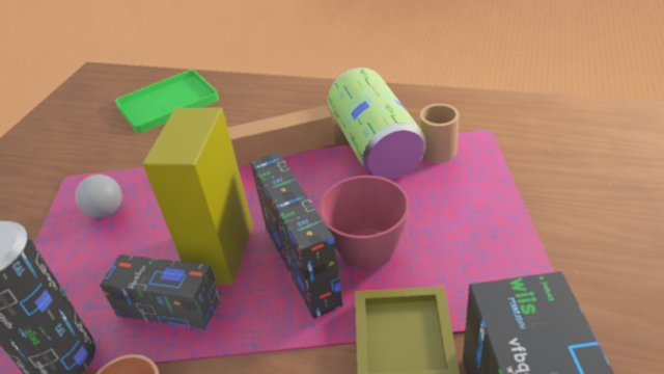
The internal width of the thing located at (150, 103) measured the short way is 8 cm.
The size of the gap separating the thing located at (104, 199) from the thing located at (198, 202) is 10 cm.
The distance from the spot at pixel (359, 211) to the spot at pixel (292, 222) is 11 cm.
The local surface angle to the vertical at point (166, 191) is 0 degrees.
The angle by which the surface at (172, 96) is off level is 0 degrees.
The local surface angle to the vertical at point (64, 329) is 0 degrees.
